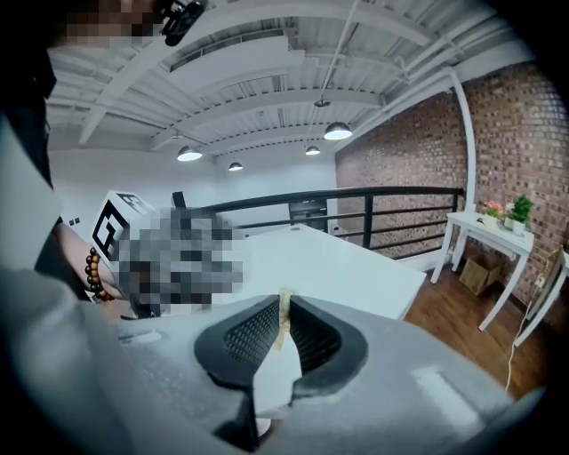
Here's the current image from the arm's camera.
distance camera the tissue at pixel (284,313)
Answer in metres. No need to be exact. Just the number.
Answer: 0.10
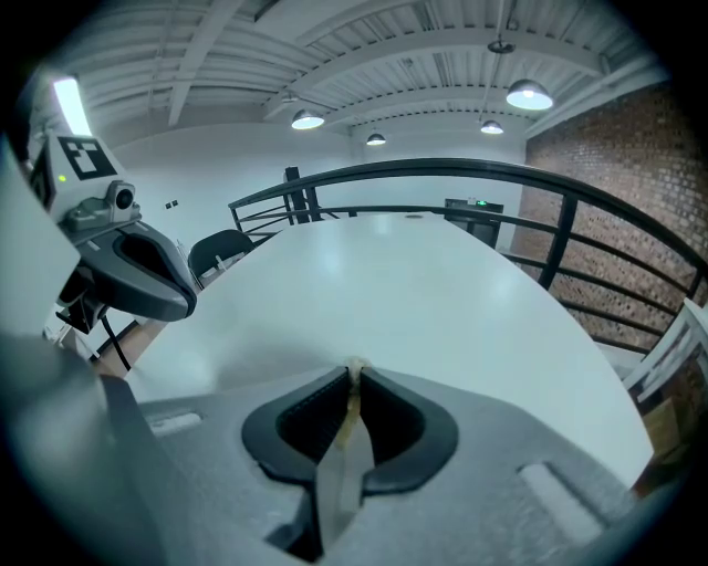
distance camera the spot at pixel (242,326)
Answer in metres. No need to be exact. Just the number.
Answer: 0.19
